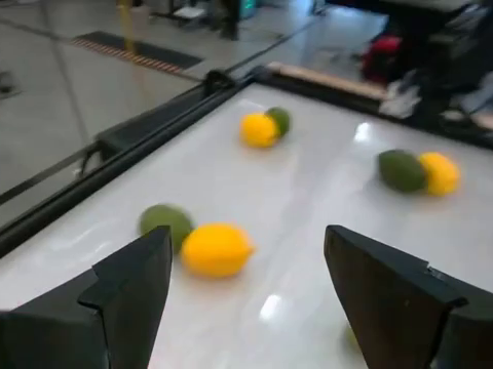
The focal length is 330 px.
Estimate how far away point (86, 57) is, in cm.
306.5
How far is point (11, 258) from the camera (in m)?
0.340
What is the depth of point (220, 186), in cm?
45.8
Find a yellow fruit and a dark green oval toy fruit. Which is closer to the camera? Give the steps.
Yellow fruit: at (218, 249), depth ≈ 32.5 cm
Dark green oval toy fruit: at (403, 172), depth ≈ 45.6 cm
Compare the depths: 32.5 < 45.6
Closer: yellow fruit
